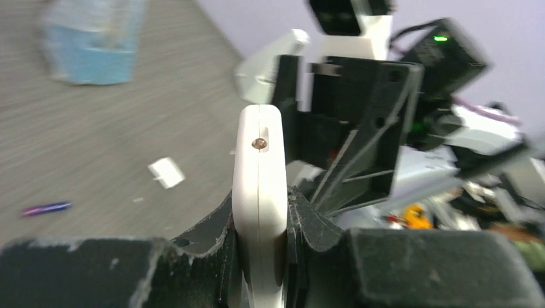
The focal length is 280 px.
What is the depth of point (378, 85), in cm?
19.0
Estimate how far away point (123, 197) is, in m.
0.404
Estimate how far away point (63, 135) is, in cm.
39.0
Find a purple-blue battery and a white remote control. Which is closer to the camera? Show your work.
Purple-blue battery: pixel (57, 206), depth ≈ 34.0 cm
White remote control: pixel (259, 186), depth ≈ 8.6 cm
Depths: 8.6 < 34.0
Closer: white remote control
